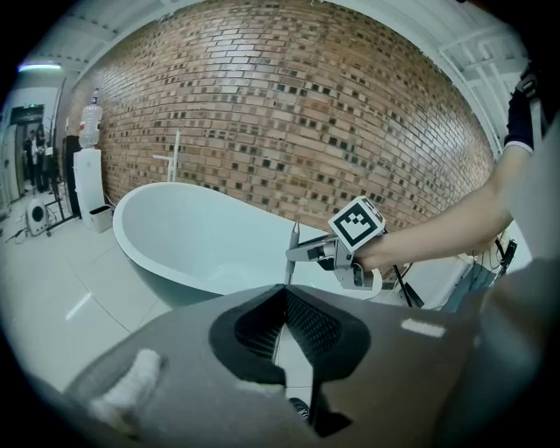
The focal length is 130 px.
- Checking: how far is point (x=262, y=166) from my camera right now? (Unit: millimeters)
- 772 millimeters
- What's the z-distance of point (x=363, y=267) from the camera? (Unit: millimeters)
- 211 millimeters
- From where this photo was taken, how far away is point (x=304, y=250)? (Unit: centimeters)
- 26.0 centimeters
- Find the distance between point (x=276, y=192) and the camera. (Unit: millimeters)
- 834 millimeters
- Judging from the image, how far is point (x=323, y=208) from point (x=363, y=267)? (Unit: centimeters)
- 68.9 centimeters
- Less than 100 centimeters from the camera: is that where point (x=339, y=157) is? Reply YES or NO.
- YES
